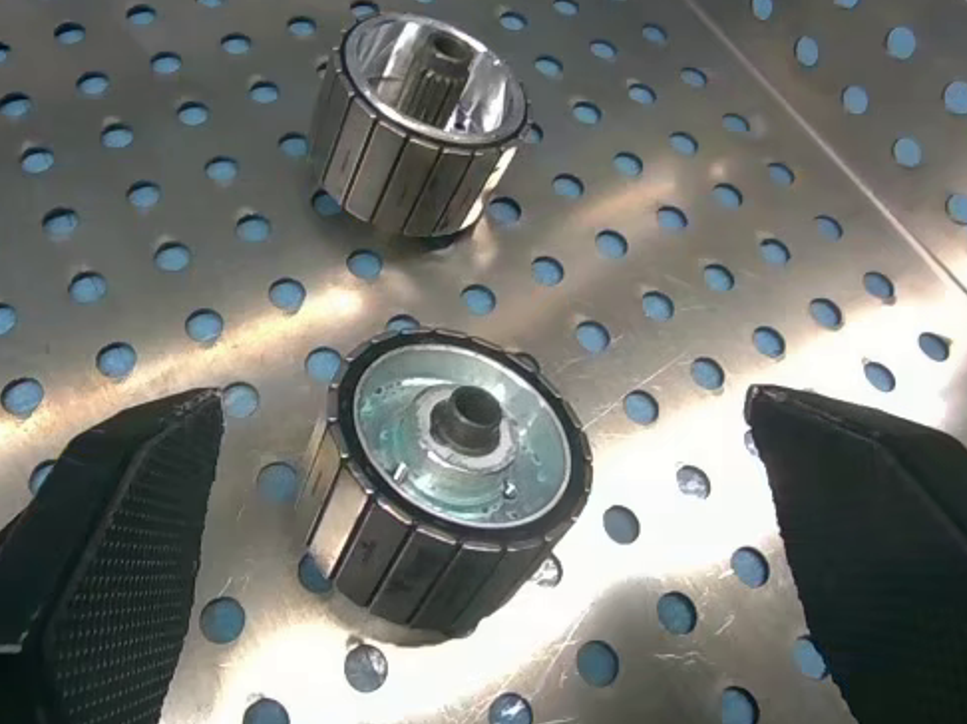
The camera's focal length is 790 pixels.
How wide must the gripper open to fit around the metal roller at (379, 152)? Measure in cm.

It measures about 4.2 cm.

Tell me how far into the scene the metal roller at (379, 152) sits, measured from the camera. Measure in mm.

It's 160 mm away.

